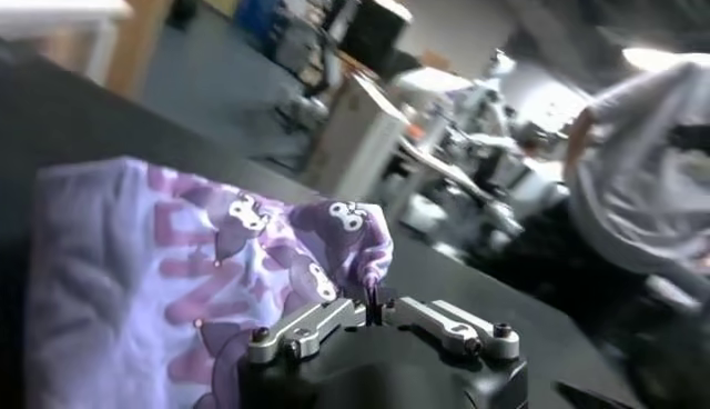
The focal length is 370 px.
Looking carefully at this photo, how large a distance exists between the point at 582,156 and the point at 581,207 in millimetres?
166

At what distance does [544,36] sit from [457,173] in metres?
5.471

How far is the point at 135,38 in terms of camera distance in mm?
1740

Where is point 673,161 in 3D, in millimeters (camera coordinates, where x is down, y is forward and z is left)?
(-125, 1029, -909)

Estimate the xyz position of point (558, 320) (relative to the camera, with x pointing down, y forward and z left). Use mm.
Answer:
(236, 745, -419)

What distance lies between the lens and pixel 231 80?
383.8 centimetres

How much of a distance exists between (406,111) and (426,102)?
0.638m

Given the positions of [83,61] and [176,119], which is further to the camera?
[176,119]

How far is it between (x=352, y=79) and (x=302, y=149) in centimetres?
160.3

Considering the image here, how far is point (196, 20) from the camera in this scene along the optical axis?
17.198 feet

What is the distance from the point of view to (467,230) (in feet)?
13.111

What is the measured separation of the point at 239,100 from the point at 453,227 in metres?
2.490

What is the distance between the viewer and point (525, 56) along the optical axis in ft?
18.855

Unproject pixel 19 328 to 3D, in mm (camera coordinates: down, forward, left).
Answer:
(73, 216, 201)

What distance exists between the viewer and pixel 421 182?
160.4cm

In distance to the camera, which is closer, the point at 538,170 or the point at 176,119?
the point at 538,170

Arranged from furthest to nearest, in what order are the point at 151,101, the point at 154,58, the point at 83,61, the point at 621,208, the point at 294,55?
1. the point at 294,55
2. the point at 154,58
3. the point at 151,101
4. the point at 621,208
5. the point at 83,61

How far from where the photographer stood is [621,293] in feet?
3.624

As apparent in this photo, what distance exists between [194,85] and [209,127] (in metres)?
0.795

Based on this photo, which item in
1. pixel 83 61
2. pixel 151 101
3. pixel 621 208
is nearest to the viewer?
pixel 83 61

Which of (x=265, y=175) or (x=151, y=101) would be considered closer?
(x=265, y=175)

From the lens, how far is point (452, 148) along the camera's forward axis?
111.57 inches

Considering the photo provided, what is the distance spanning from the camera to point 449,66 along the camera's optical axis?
640.6cm
